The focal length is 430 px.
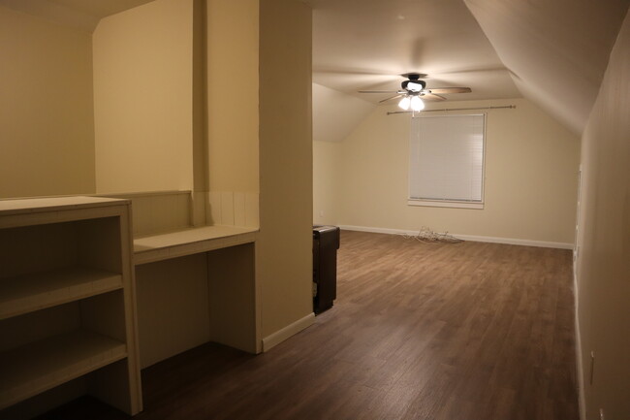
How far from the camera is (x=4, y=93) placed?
3.26m

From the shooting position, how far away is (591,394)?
5.92 feet

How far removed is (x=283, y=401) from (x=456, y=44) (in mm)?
3451

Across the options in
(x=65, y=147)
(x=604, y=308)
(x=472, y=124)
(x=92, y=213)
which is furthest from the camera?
(x=472, y=124)

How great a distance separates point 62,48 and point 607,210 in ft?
12.9

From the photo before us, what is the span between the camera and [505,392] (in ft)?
8.13

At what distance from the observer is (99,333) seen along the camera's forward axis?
2.31m

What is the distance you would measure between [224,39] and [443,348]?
2661mm

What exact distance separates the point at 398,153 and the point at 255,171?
5.64 m

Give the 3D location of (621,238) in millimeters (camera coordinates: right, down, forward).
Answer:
(885, 81, 1232)

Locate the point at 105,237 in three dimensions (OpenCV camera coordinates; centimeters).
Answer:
(-107, 14, 218)

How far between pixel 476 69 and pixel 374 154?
343cm

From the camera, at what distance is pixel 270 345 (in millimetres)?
3049

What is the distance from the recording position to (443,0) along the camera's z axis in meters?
3.03

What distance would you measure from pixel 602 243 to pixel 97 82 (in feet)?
12.3

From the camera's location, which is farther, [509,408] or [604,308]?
[509,408]

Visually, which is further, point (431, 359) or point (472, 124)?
point (472, 124)

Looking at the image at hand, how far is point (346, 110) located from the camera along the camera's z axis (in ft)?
24.5

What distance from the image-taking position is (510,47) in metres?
3.02

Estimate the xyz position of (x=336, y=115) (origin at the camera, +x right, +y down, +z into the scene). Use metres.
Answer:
(0.38, -1.64, 7.46)

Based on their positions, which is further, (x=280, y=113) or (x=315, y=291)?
(x=315, y=291)

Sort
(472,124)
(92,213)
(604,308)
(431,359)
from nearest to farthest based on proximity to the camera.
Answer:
(604,308) < (92,213) < (431,359) < (472,124)

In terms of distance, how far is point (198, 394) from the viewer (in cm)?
244
